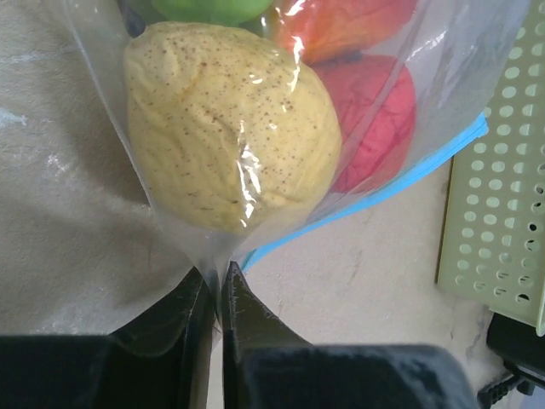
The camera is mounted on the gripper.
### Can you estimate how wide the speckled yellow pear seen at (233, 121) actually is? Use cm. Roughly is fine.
6 cm

